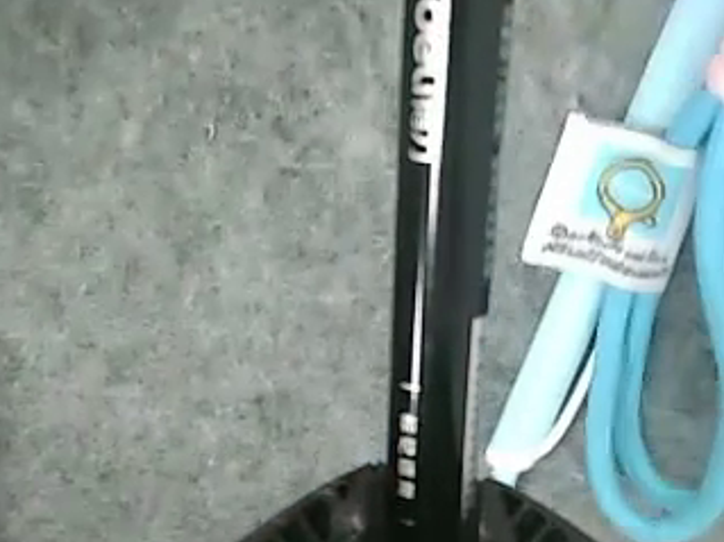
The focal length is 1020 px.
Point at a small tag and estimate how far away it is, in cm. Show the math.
Position in the image: (611, 214)
Edges: (592, 275), (639, 133)
Span in pixels = √((639 − 592)² + (275 − 133)²) = 150 px
True span ≈ 2.9 cm
Distance from the camera = focal length × true span / span in pixels = 1020 × 2.9 / 150 = 19.7 cm
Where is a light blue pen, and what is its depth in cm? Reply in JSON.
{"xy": [548, 395], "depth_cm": 21.3}
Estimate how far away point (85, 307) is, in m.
0.20
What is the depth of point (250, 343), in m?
0.21
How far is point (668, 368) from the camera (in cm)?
21.6
